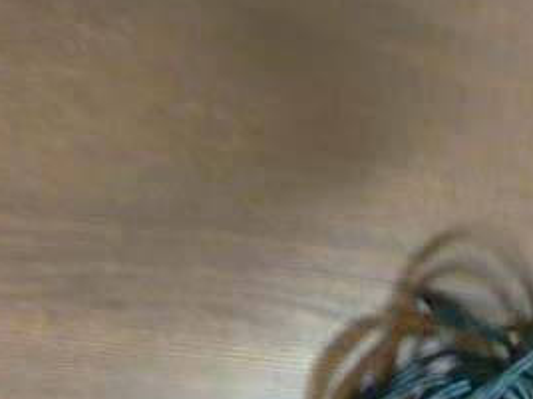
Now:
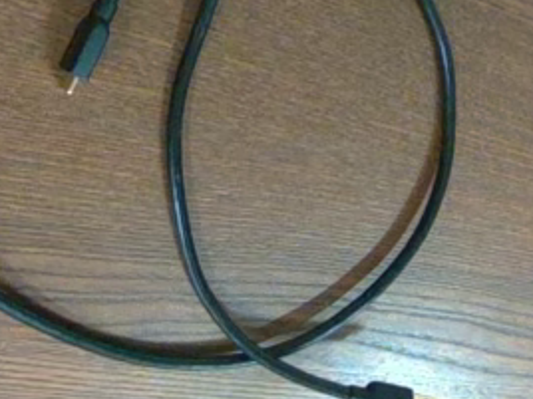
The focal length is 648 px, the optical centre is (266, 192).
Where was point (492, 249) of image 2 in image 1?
[406, 214]
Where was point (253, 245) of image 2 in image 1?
[180, 207]
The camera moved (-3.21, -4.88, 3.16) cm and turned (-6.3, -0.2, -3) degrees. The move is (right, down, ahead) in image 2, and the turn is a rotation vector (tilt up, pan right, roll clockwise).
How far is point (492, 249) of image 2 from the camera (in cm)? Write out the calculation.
In image 1: (406, 214)
Lens distortion: small
With the camera's turn undone = (406, 214) rotated by (6.3, 0.2, 3) degrees = (409, 150)
Shift in y = 150 - 249 = -99 px
Pixels from centre = 150 - 192 = -42 px
Depth = (focal length * move down - pixels from centre * move ahead) / shift = (648 * (-4.88) - (-42) * 3.16) / (-99) = (-3162.24 - (-132.72)) / (-99) = -3029.52 / (-99) = 30.6 cm
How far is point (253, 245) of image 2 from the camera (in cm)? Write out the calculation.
In image 1: (180, 207)
Lens distortion: small
With the camera's turn undone = (180, 207) rotated by (6.3, 0.2, 3) degrees = (183, 131)
Shift in y = 131 - 245 = -114 px
Pixels from centre = 131 - 192 = -61 px
Depth = (focal length * move down - pixels from centre * move ahead) / shift = (648 * (-4.88) - (-61) * 3.16) / (-114) = (-3162.24 - (-192.76)) / (-114) = -2969.48 / (-114) = 26.0 cm
